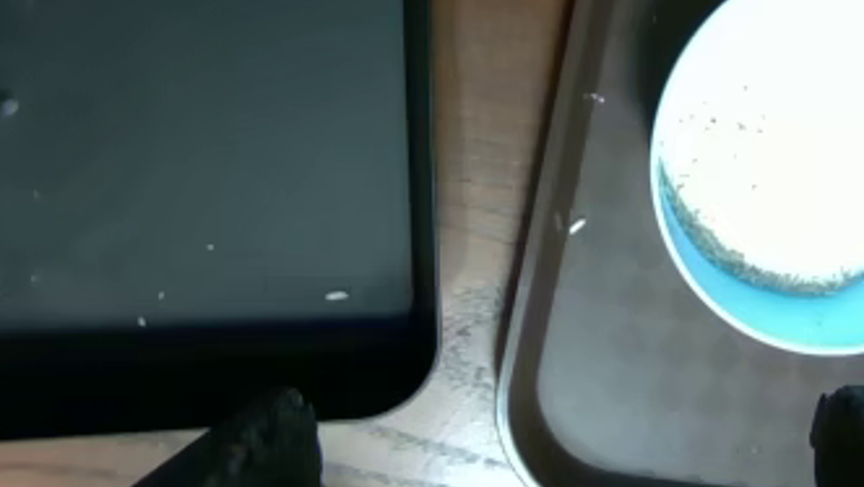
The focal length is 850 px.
Which side of the image centre has room free of the bowl at pixel x=852, y=50, left or right?
A: left
B: right
Answer: A: left
If a hand at the photo's centre retreats from the bowl at pixel x=852, y=50, does it go right or left?
A: left
B: right
Answer: A: left
